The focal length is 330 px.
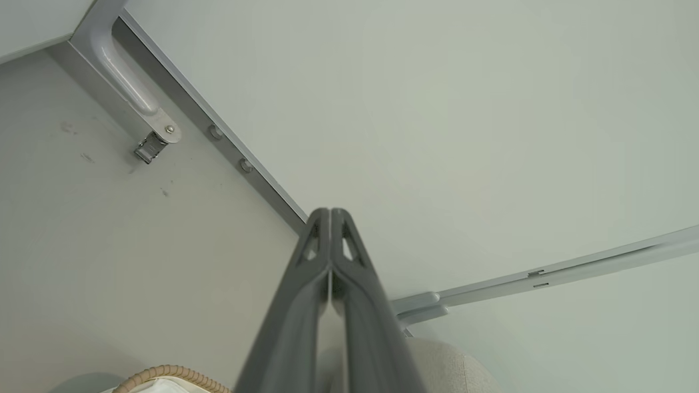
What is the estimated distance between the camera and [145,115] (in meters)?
0.496

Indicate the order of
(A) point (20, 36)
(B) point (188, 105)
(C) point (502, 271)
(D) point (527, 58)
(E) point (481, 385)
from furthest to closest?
(C) point (502, 271)
(B) point (188, 105)
(E) point (481, 385)
(D) point (527, 58)
(A) point (20, 36)

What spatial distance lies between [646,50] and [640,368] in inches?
39.86

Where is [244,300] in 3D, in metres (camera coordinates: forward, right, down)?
(0.623, -0.206, 0.205)

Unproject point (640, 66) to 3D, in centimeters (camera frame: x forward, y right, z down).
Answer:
(49.0, 42.1, -18.9)

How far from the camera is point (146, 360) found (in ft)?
1.418

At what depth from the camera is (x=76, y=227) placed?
0.415m

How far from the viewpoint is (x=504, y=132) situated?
590 millimetres

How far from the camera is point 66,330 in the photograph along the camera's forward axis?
1.194ft

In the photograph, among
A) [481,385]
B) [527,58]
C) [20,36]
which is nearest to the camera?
[20,36]

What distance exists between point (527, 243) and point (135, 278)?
775mm

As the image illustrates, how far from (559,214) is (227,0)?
0.733 meters

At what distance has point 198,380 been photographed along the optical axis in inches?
13.49

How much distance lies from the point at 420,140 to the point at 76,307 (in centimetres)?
59.4

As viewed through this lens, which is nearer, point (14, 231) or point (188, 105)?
point (14, 231)

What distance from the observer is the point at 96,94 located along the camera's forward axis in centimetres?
50.5

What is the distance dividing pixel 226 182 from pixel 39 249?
36.6cm

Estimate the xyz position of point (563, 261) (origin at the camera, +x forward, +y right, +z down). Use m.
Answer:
(0.773, 0.488, 0.149)

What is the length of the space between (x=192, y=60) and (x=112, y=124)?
0.180 meters

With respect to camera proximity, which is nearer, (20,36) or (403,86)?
(20,36)

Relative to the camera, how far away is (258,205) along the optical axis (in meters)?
0.761

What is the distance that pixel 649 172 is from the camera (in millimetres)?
596
